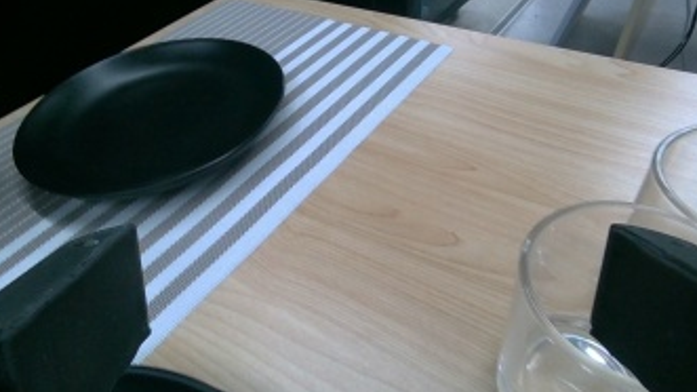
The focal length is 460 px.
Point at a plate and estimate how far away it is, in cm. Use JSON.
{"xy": [148, 121], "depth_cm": 38.0}
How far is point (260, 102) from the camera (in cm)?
36.6
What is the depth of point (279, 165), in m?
0.335
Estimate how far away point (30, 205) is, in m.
0.334
